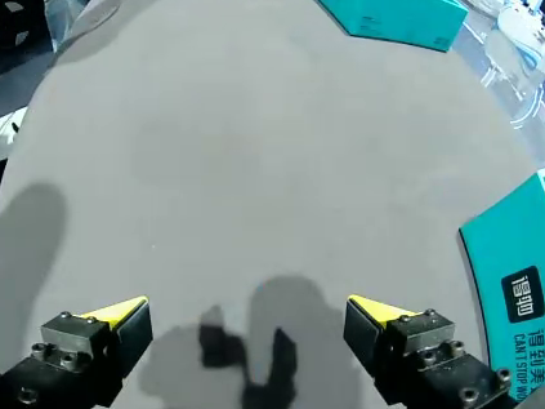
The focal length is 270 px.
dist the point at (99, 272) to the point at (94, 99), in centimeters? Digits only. 26.3
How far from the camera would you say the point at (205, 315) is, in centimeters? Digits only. 22.5
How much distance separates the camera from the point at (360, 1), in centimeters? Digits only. 38.9
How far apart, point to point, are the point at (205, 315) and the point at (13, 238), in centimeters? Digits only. 26.5
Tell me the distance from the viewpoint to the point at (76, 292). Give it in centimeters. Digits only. 21.3
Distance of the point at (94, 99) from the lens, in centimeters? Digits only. 32.3
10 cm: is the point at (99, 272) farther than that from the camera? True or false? True
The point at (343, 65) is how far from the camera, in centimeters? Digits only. 40.2
